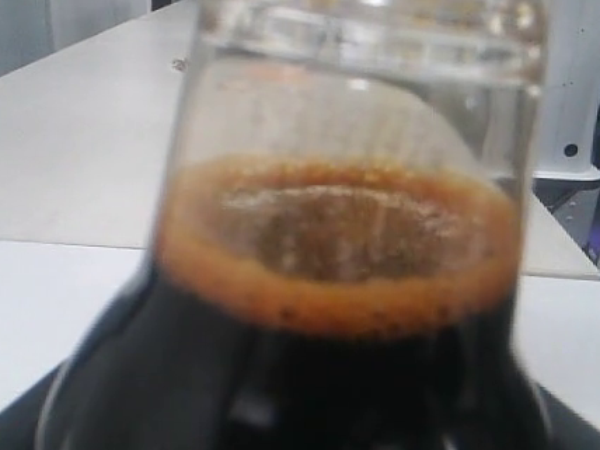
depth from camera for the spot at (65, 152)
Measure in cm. around 68.7 cm
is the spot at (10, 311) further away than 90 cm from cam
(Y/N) N
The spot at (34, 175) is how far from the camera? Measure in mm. around 619 mm
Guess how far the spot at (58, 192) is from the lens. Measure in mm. around 584 mm
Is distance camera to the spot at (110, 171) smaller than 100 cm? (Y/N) Y
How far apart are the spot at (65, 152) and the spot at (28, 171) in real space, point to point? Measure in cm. around 6.3 cm
